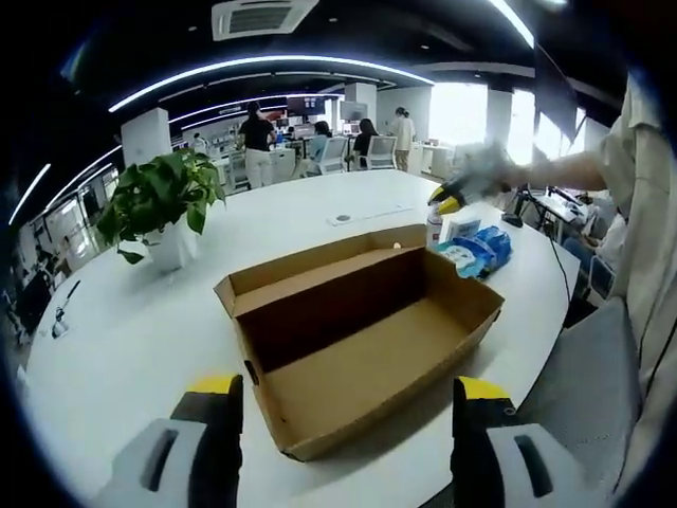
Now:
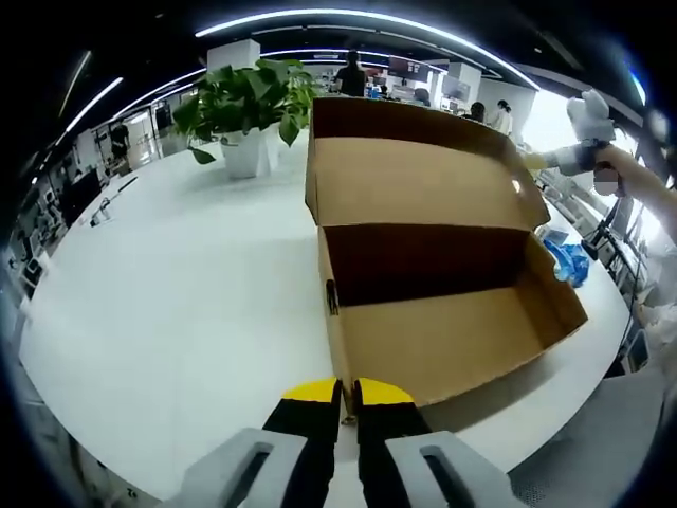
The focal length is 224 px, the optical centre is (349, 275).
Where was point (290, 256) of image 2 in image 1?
[225, 338]
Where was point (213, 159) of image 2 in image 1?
[141, 257]
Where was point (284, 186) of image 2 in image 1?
[206, 271]
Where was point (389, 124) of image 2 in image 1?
moved
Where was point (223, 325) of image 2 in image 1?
hidden
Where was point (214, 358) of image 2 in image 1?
hidden
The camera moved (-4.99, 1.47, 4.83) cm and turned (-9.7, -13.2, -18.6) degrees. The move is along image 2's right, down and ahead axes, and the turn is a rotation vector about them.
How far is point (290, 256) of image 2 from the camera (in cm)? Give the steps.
In image 1: (225, 338)
Lens distortion: too large to triangulate
Depth by eye ≈ 29.4 cm
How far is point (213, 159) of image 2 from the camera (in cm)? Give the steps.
In image 1: (141, 257)
Lens distortion: too large to triangulate
Depth by eye ≈ 43.6 cm
